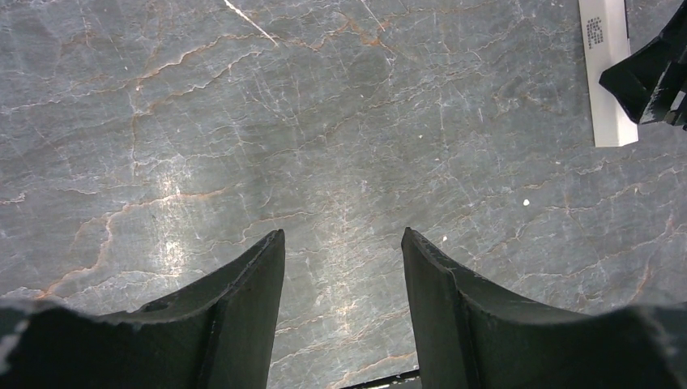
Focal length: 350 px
Is 200 millimeters more than the distance from the fingertips to the white bar @ <599, 44>? (Y/N)
N
